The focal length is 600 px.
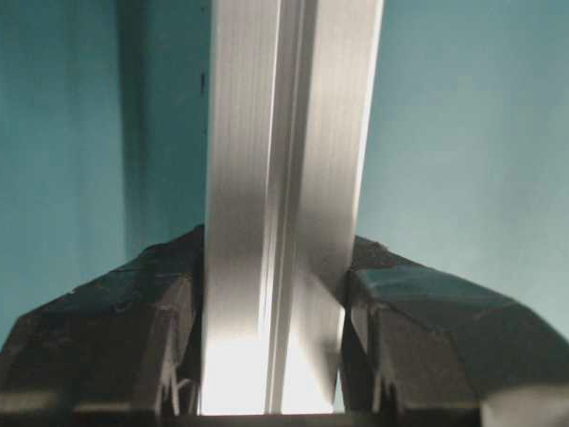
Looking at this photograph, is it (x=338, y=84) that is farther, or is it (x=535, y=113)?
(x=535, y=113)

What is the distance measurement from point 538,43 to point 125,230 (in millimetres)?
159

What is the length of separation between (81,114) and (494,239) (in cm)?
15.6

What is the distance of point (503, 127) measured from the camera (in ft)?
0.692

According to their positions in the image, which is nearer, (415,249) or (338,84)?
(338,84)

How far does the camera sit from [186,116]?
0.207 m

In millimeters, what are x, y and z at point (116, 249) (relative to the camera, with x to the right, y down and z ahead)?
(-63, 14, 224)

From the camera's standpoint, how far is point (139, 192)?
0.217 m

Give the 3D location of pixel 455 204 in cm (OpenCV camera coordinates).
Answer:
(6.2, -0.3, 21.9)

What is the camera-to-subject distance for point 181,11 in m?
0.196

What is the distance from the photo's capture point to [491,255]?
0.226 meters

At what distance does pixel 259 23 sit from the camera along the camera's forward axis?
4.22 inches

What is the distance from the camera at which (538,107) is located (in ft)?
0.688

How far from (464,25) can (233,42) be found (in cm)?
11.9

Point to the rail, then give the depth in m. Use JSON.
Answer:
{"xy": [291, 127], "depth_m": 0.115}

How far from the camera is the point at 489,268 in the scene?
0.746ft
